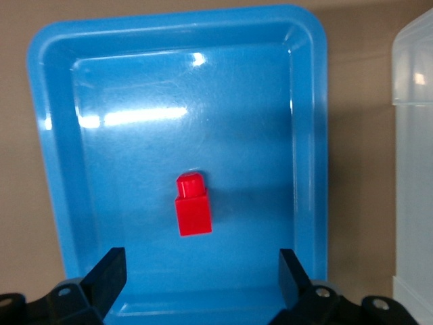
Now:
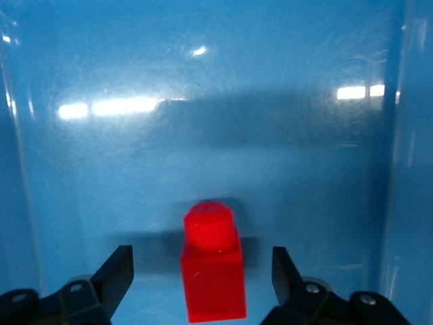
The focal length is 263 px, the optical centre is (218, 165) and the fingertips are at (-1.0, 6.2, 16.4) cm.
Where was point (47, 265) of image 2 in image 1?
[98, 213]
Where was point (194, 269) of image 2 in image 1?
[182, 205]
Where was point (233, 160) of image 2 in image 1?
[203, 148]
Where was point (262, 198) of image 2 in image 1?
[221, 170]
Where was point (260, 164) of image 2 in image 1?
[218, 150]
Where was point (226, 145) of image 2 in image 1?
[198, 140]
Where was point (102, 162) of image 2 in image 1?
[129, 152]
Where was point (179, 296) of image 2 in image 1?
[176, 230]
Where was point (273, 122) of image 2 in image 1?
[224, 126]
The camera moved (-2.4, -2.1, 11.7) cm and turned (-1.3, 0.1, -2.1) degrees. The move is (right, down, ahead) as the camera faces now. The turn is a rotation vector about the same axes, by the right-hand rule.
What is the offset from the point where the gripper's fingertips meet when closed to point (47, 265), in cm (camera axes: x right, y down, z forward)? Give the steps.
In image 1: (98, 213)
Lens distortion: small
Without the rotation = (98, 213) rotated by (1.3, -0.1, 2.1) degrees = (96, 202)
Parallax in y = 202 - 265 = -63 px
Pixels from centre = 202 - 165 = 37 px
Depth = (focal length * move down - pixels from centre * move ahead) / parallax = (263 * (-2.1) - 37 * 11.7) / (-63) = (-552.3 - 432.9) / (-63) = -985.2 / (-63) = 15.6 cm
Right of the camera ~ -10.3 cm
Down from the camera ~ 6.0 cm
Offset = (right, down, depth) - fingertips = (-10.3, 6.0, 15.6) - (-1.0, 6.2, 16.4) = (-9.3, -0.2, -0.8) cm
Between the fingers? no
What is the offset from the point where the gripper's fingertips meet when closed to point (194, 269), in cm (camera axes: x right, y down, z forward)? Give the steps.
In image 1: (182, 205)
Lens distortion: small
Without the rotation = (182, 205) rotated by (1.3, -0.1, 2.1) degrees = (180, 198)
Parallax in y = 198 - 269 = -71 px
Pixels from centre = 198 - 165 = 33 px
Depth = (focal length * move down - pixels from centre * move ahead) / parallax = (263 * (-2.1) - 33 * 11.7) / (-71) = (-552.3 - 386.1) / (-71) = -938.4 / (-71) = 13.2 cm
Right of the camera = (x - centre x) * depth / focal length = (194 - 218) * 13.2 / 263 = -1.2 cm
Down from the camera = (y - centre y) * depth / focal length = (269 - 165) * 13.2 / 263 = 5.2 cm
Offset = (right, down, depth) - fingertips = (-1.2, 5.2, 13.2) - (-1.0, 6.2, 16.4) = (-0.2, -1.0, -3.2) cm
Between the fingers? maybe
